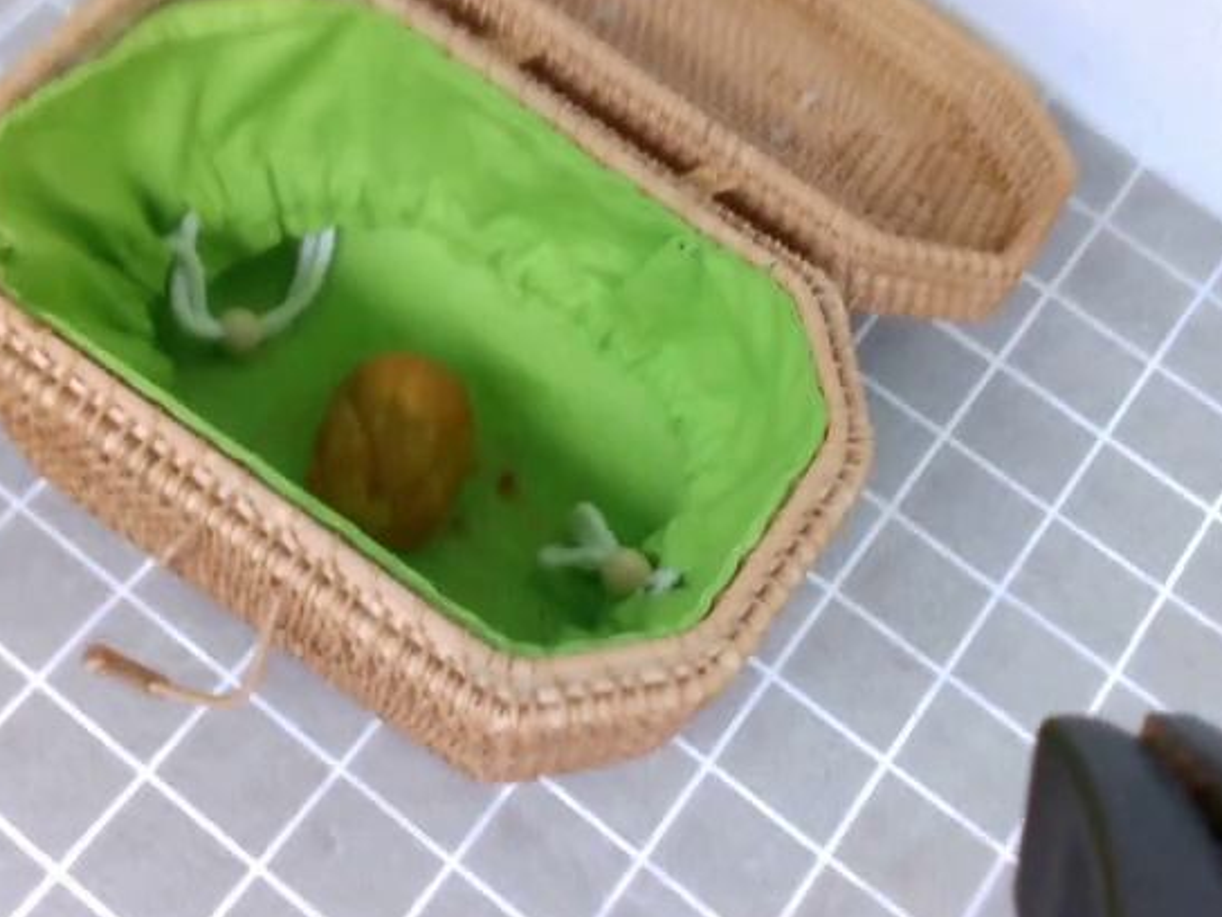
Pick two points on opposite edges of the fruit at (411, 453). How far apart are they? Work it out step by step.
Real span ~ 5.5 cm
Endpoints: (323, 416), (466, 477)
Span in the image = sqrt((466 - 323)**2 + (477 - 416)**2) = 155 px
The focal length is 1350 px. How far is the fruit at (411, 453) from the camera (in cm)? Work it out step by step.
Depth = focal length * real span / span in the image = 1350 * 5.5 / 155 = 47.9 cm
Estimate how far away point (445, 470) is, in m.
0.475
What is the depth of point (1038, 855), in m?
0.113
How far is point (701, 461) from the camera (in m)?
0.499
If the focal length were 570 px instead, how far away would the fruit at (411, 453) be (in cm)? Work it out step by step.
Depth = focal length * real span / span in the image = 570 * 5.5 / 155 = 20.2 cm
